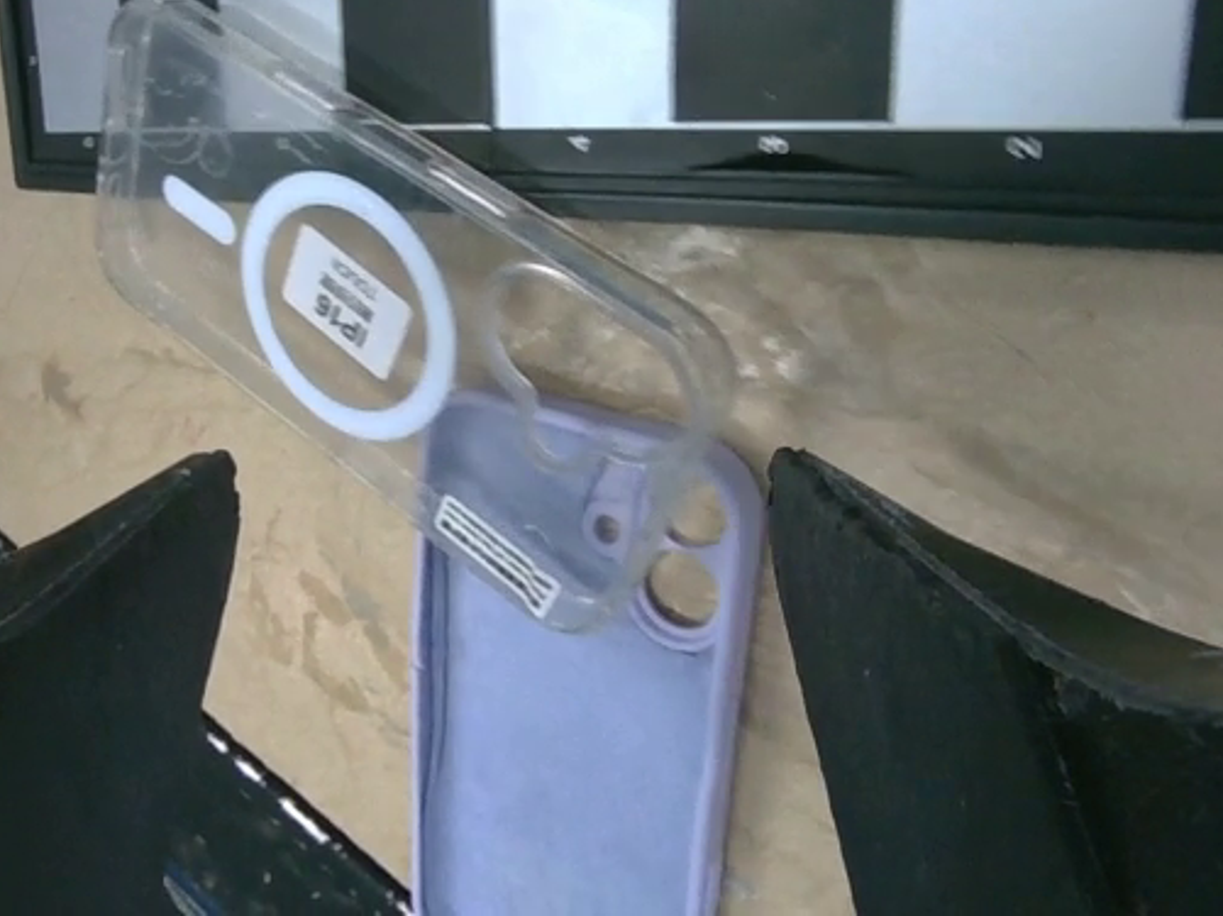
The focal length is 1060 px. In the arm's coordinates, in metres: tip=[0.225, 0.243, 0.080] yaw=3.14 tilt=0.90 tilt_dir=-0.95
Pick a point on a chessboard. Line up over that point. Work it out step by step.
Chessboard: at (877, 25)
Going straight down, the gripper lands at: (677, 456)
Offset right in the image ≈ 0.037 m
Offset up in the image ≈ 0.071 m
Image right, in the arm's axes = (cos(yaw), sin(yaw)) = (cos(3.14), sin(3.14)) = (-1.000, 0.002)
Image up, in the arm's axes = (-sin(yaw), cos(yaw)) = (-0.002, -1.000)
Move = offset right × image right + offset up × image up = 0.037 × (-1.000, 0.002) + 0.071 × (-0.002, -1.000) = (-0.037, -0.071) m
Goal = tip + move = (0.225, 0.243) + (-0.037, -0.071) = (0.188, 0.172) m
Length of the move = √((-0.037)² + (-0.071)²) = 0.080 m
Lined up before moving (within 0.02 m)? 0.080 ≥ 0.02, so no
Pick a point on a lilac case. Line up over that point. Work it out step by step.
Lilac case: at (574, 726)
Going straight down, the gripper lands at: (677, 456)
Offset right in the image ≈ -0.032 m
Offset up in the image ≈ -0.068 m
Image right, in the arm's axes = (cos(yaw), sin(yaw)) = (cos(3.14), sin(3.14)) = (-1.000, 0.002)
Image up, in the arm's axes = (-sin(yaw), cos(yaw)) = (-0.002, -1.000)
Move = offset right × image right + offset up × image up = -0.032 × (-1.000, 0.002) + (-0.068) × (-0.002, -1.000) = (0.032, 0.068) m
Goal = tip + move = (0.225, 0.243) + (0.032, 0.068) = (0.257, 0.311) m
Length of the move = √(0.032² + 0.068²) = 0.075 m
Lined up before moving (within 0.02 m)? 0.075 ≥ 0.02, so no
